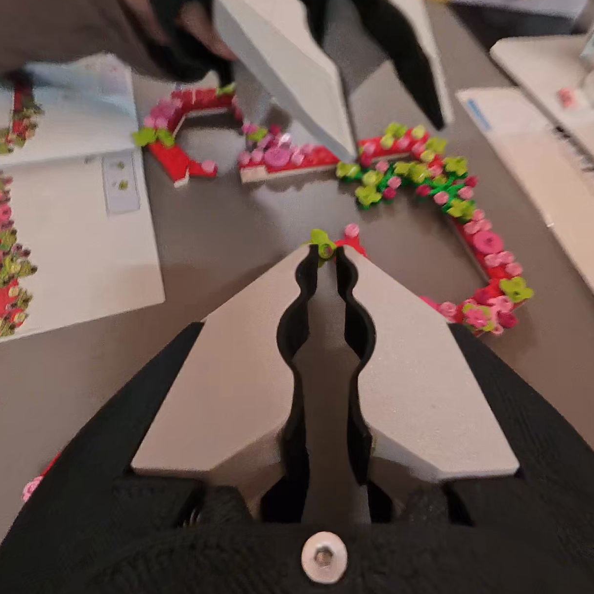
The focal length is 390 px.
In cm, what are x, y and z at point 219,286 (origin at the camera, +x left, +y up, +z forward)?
(3.8, 0.6, 20.4)

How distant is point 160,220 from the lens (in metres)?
0.228

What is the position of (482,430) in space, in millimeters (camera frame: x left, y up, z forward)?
(-33, -23, 69)

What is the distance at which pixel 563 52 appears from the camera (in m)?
0.340

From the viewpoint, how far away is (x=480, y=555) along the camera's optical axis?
0.163 feet

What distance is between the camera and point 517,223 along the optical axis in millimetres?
228

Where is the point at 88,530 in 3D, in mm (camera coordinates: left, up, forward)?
(29, -33, 61)

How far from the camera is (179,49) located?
6.81 inches

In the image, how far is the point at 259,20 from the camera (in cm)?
11.8

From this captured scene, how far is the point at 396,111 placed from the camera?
29.1cm

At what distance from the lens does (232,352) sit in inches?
3.54

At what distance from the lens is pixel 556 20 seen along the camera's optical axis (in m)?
0.388
